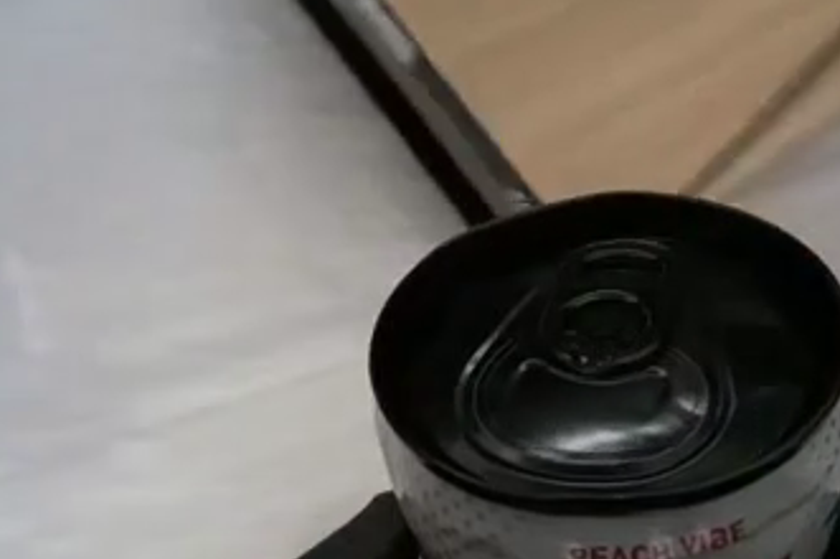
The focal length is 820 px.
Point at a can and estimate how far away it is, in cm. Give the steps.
Location: (612, 346)
Edges: (404, 513), (833, 513)
Size in the image = 833 - 404 = 429 px
Actual size ≈ 4.8 cm
Distance from the camera = focal length × actual size / size in the image = 820 × 4.8 / 429 = 9.2 cm
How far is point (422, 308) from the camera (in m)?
0.105
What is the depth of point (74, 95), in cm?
25.6
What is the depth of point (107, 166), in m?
0.254
